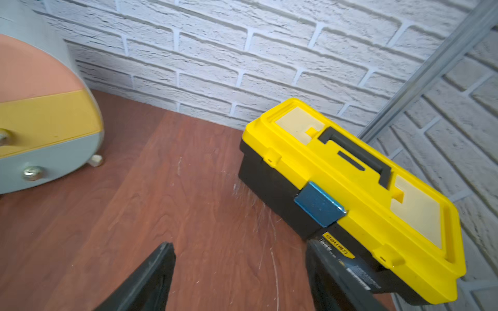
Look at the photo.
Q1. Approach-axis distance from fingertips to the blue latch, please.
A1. Approx. 159 mm

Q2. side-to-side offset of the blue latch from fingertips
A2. Right 126 mm

